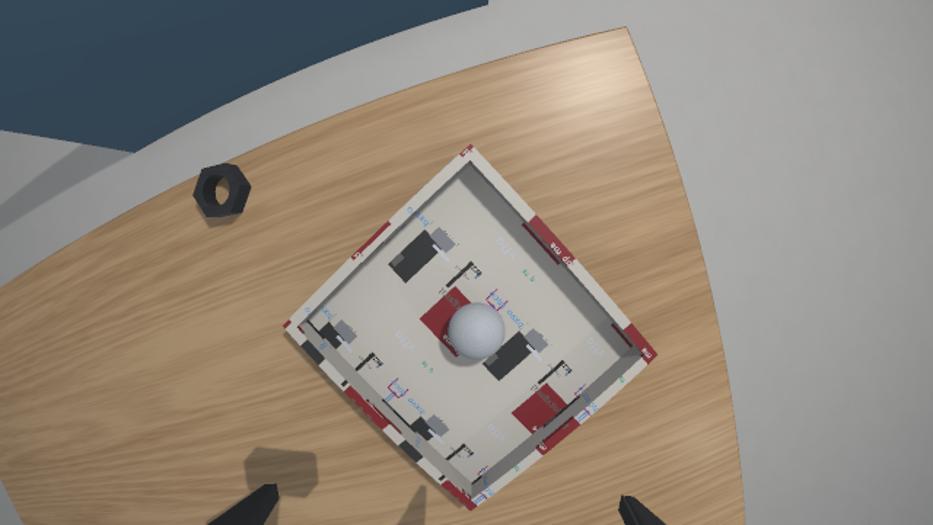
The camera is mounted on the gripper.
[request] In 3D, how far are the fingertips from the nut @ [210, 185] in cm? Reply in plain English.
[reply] About 32 centimetres from the nut @ [210, 185].
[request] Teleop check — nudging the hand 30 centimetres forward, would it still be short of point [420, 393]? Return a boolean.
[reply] False
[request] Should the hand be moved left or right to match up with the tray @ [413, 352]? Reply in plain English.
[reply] Should be left.
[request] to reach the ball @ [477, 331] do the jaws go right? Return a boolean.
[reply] True
